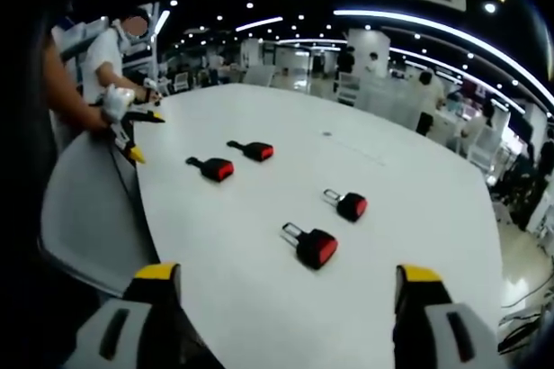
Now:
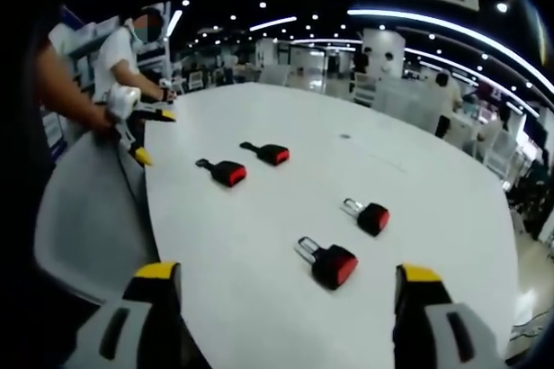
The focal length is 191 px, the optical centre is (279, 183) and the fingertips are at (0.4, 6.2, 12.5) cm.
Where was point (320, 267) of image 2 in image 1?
[303, 249]
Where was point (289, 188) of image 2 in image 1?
[273, 182]
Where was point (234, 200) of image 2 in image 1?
[223, 194]
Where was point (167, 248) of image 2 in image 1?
[163, 241]
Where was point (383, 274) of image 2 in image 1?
[364, 256]
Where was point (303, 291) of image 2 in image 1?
[289, 272]
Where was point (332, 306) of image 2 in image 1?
[316, 286]
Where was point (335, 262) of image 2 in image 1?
[316, 244]
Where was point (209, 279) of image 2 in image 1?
[204, 267]
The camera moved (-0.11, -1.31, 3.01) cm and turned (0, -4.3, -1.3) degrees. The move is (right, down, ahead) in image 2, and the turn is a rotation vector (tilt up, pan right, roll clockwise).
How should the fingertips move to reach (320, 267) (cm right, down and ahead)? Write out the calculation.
Match in image 1: (303, 249)
Lens distortion: too large to triangulate
Estimated depth: about 21.6 cm
Right of the camera: about 5.1 cm
Down from the camera: about 10.4 cm
From the fingertips = (right, down, depth) - fingertips = (5.1, 10.4, 21.6) - (0.4, 6.2, 12.5) = (4.7, 4.2, 9.1) cm
Between the fingers? no
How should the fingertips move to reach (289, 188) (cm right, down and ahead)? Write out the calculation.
Match in image 1: (273, 182)
Lens distortion: small
With the camera's turn undone = (273, 182) rotated by (0, 4.3, 1.3) degrees = (287, 182)
Parallax in y = 182 - 188 = -6 px, too small to triangulate
Estimated depth: about 37.4 cm
Right of the camera = (x - centre x) * depth / focal length = (289 - 279) * 37.4 / 191 = 2.0 cm
Down from the camera = (y - centre y) * depth / focal length = (188 - 183) * 37.4 / 191 = 1.0 cm
From the fingertips = (right, down, depth) - fingertips = (2.0, 1.0, 37.4) - (0.4, 6.2, 12.5) = (1.6, -5.2, 24.9) cm
Between the fingers? no
